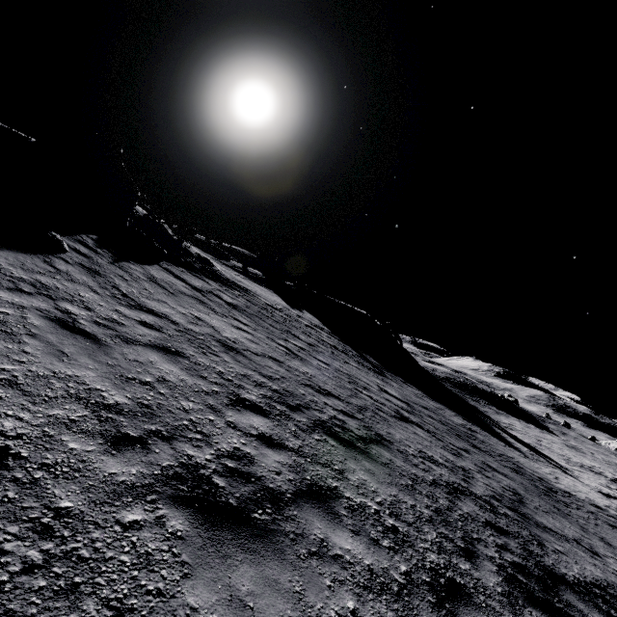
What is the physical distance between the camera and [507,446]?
65.4 ft

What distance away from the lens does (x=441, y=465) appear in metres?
9.15

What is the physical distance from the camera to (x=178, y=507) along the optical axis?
3.24m

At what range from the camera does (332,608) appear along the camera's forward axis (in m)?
3.08

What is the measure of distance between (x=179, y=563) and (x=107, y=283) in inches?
306

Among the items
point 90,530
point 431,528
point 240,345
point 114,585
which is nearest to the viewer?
point 114,585

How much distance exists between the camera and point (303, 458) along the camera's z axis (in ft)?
17.9

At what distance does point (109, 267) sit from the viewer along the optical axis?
9.62 metres

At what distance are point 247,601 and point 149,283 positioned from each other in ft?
32.0

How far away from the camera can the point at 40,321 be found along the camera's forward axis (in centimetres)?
510

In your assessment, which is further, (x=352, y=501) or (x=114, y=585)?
(x=352, y=501)

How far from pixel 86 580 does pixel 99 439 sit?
1547mm

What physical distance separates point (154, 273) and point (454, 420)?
18013mm

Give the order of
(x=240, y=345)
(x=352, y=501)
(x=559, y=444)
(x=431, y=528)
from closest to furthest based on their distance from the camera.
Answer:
1. (x=352, y=501)
2. (x=431, y=528)
3. (x=240, y=345)
4. (x=559, y=444)

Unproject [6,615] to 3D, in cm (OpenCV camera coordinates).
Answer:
(-187, 190, 191)

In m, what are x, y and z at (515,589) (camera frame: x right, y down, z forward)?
(3.42, 4.65, 5.11)

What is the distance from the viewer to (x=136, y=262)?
11.8 metres

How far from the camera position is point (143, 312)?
26.0 ft

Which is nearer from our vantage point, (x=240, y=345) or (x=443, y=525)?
(x=443, y=525)

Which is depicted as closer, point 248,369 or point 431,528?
point 431,528

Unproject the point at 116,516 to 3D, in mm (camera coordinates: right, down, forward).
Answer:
(-1755, 1895, 2814)

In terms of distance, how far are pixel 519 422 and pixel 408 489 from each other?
47.8 m

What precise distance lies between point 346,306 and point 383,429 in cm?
3400
